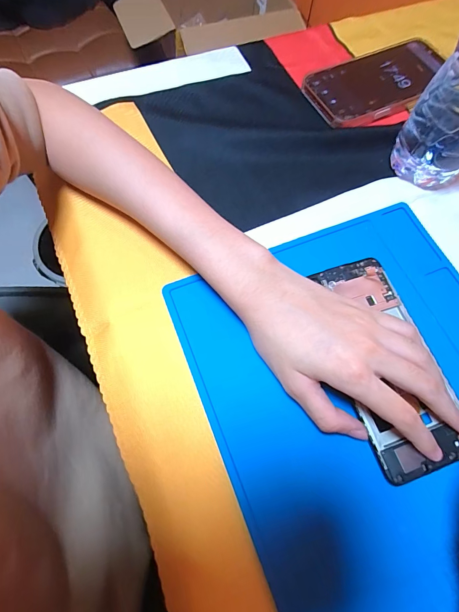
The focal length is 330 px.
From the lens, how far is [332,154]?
309mm

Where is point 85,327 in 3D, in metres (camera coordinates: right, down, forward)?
(-0.111, 0.016, 0.259)

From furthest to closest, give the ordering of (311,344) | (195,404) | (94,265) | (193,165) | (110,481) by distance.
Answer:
(110,481), (193,165), (94,265), (195,404), (311,344)

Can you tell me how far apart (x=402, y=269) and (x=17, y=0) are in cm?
128.2

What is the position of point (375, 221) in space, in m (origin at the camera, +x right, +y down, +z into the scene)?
(0.127, -0.074, 0.284)

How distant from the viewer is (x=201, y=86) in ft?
1.156

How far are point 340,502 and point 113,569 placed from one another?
25.0 centimetres

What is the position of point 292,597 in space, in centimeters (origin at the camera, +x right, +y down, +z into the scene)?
(3.5, 16.2, 19.1)

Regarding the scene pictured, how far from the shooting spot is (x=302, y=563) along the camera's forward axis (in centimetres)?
19.6

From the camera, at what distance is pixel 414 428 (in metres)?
0.196

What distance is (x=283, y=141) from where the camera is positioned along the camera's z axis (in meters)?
0.313

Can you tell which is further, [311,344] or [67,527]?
[67,527]

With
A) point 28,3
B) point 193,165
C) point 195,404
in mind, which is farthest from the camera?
point 28,3

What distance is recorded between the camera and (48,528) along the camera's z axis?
29.8 centimetres

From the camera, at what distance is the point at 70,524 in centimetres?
31.6

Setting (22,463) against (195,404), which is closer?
(195,404)

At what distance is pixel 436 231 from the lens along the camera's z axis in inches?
11.57

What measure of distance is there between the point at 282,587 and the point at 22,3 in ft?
4.552

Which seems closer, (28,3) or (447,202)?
(447,202)

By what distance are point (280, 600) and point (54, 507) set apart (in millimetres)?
222

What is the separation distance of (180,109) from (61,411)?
33.0 cm

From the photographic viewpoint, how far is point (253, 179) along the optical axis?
0.294 metres
